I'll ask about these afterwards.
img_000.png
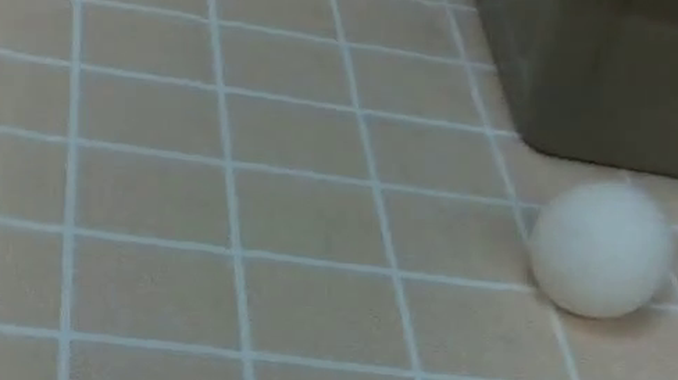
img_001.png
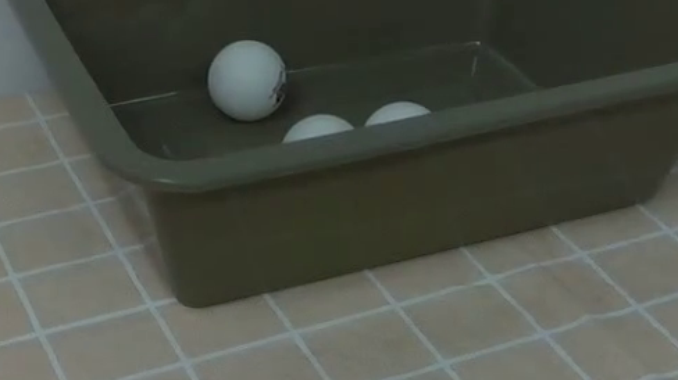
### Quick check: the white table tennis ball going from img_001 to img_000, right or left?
right

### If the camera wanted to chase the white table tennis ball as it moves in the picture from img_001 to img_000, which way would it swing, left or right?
right

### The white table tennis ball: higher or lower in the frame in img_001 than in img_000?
higher

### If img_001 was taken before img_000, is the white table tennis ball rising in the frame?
no

